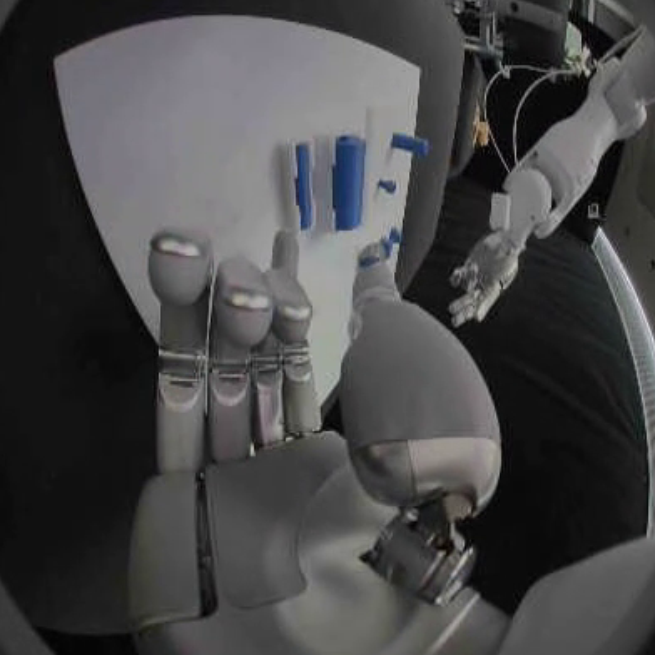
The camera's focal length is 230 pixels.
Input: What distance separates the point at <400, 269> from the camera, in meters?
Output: Approximately 0.474 meters
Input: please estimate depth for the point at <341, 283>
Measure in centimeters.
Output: Approximately 26.0 centimeters
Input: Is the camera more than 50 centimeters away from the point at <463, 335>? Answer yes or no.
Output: Yes
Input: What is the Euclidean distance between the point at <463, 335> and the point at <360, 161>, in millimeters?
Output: Approximately 1098 millimeters
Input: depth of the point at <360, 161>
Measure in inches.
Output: Approximately 5.7 inches
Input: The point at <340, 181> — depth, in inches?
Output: Approximately 6.0 inches
